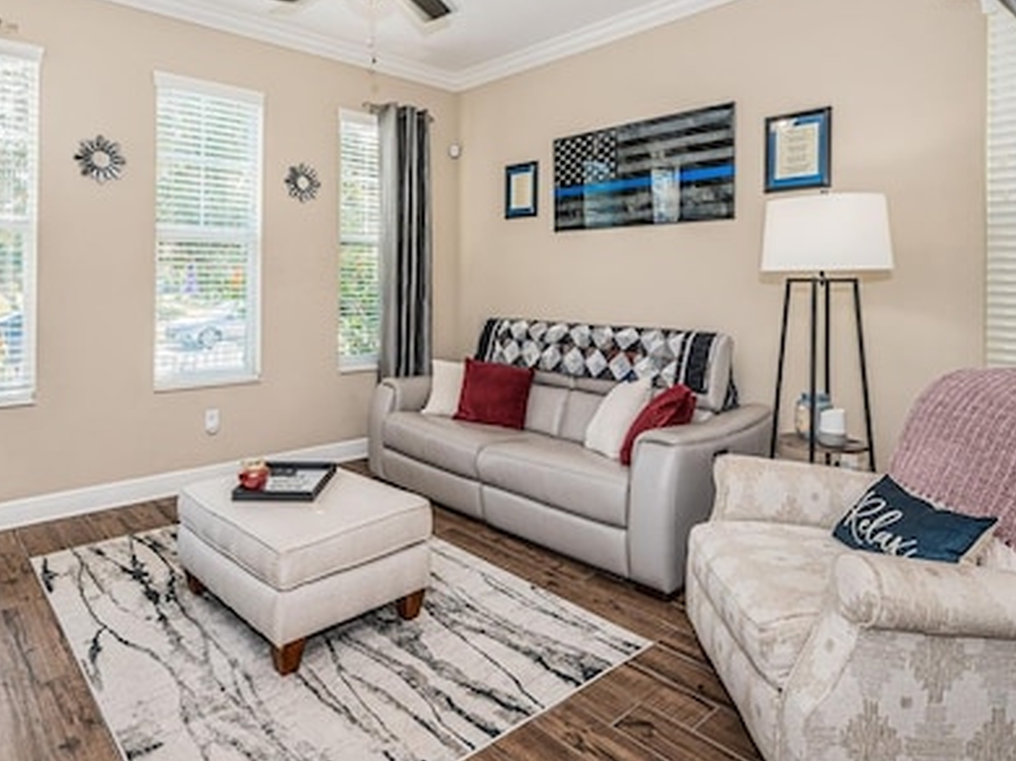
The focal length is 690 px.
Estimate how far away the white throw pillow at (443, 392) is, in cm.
423.0
